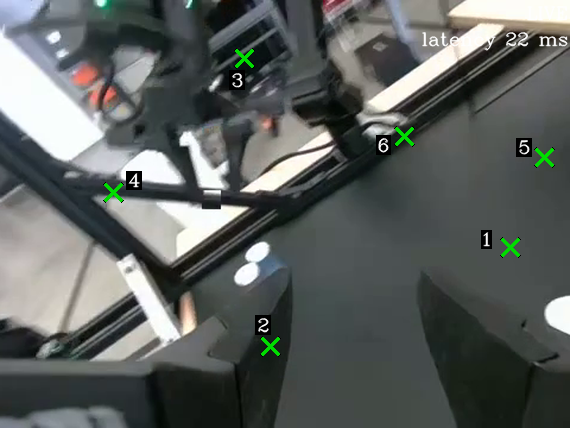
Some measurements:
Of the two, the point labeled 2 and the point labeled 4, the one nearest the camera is the point labeled 2.
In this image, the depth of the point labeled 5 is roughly 16.0 inches.
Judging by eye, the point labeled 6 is 22.6 inches from the camera.
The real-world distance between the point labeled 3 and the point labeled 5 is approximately 137.9 inches.
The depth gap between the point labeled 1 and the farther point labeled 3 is 126.7 inches.
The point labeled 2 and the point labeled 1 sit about 13.9 inches from each other.
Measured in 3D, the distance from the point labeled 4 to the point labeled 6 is 16.3 inches.
